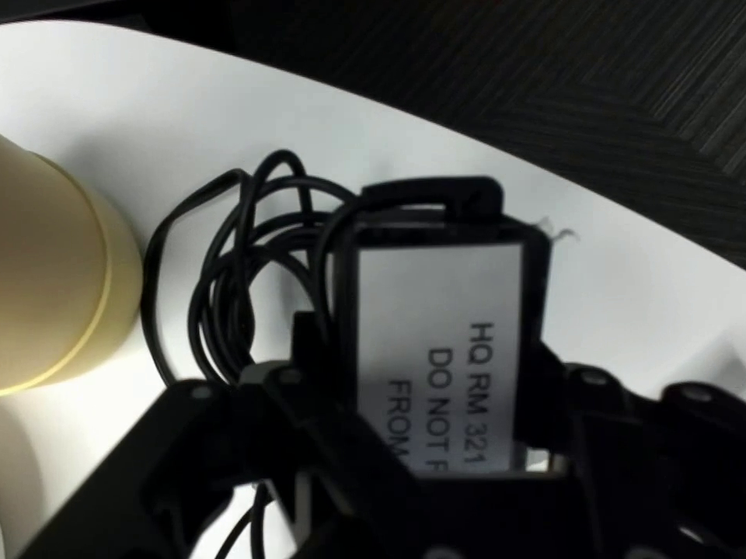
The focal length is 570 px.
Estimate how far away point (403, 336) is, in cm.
13.6
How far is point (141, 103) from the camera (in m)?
0.271
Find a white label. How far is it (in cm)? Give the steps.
Position in the image: (440, 292)
Endpoints: (358, 358), (518, 361)
Size in pixels = sqrt((518 - 358)^2 + (361 - 358)^2) = 160 px
Real size: about 3.8 cm
Distance from the camera = focal length * real size / size in pixels = 570 * 3.8 / 160 = 13.5 cm
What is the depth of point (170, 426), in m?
0.105
